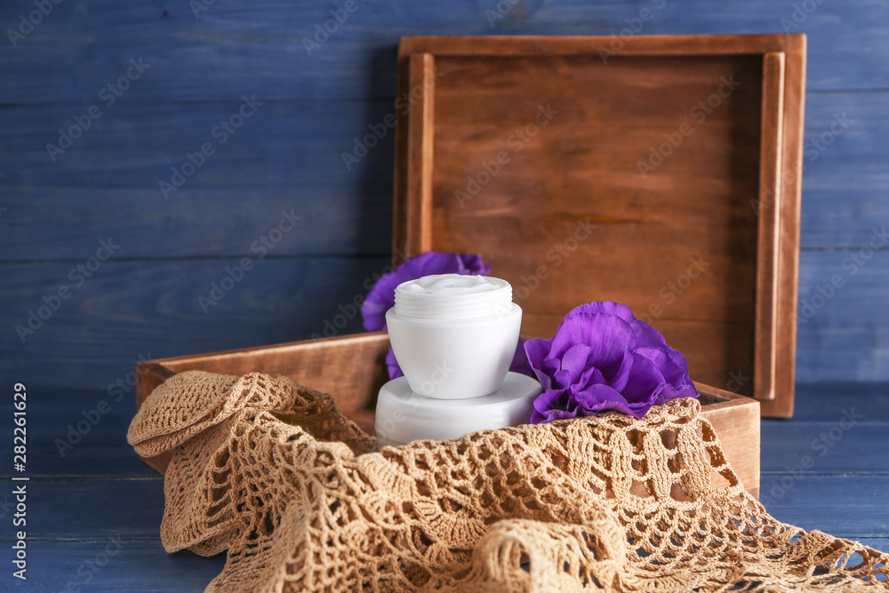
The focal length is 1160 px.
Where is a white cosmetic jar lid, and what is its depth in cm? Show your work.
Position in the image: (450, 413)
Opposite edges: (375, 420), (540, 392)
Apparent size = sqrt((540 - 375)**2 + (420 - 392)**2) = 167 px
Real size ~ 6.9 cm
Distance = focal length * real size / apparent size = 1160 * 6.9 / 167 = 47.9 cm
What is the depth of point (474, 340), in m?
0.469
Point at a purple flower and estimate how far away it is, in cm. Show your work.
Position in the image: (604, 366)
Opposite edges: (532, 366), (686, 364)
Apparent size = sqrt((686 - 532)**2 + (366 - 364)**2) = 154 px
Real size ~ 6.5 cm
Distance = focal length * real size / apparent size = 1160 * 6.5 / 154 = 49.0 cm
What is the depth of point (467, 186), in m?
0.683
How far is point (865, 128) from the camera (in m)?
0.683
